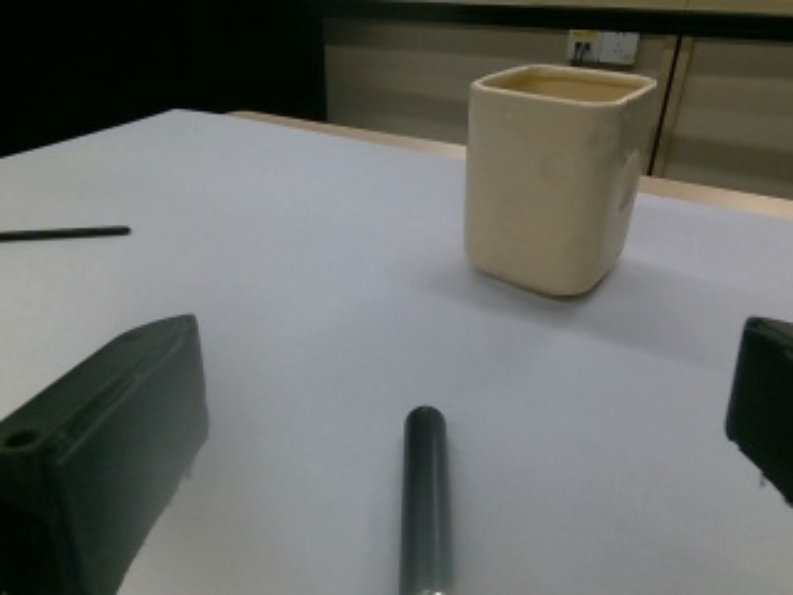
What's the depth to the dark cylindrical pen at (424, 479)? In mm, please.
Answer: around 185 mm
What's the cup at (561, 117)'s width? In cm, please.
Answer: around 9.3 cm
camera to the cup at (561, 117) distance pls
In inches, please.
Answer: around 9.8 in
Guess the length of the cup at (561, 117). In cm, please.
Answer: around 13.4 cm
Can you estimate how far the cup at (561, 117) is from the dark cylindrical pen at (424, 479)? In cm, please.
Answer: around 17.1 cm
